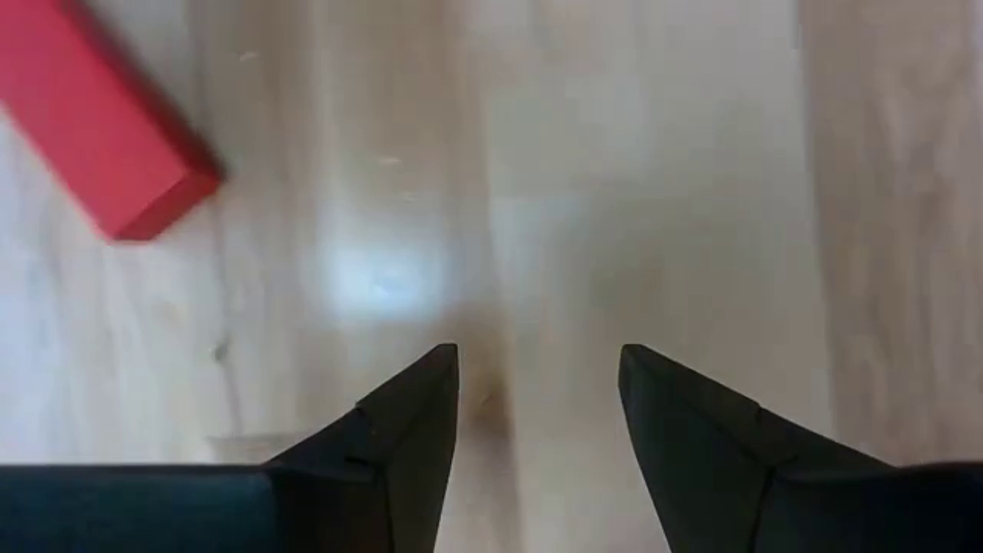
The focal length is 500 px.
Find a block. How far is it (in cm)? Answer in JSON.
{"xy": [100, 131], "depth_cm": 12.3}
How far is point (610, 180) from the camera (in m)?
0.134
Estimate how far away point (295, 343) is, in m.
0.136
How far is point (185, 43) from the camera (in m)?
0.135
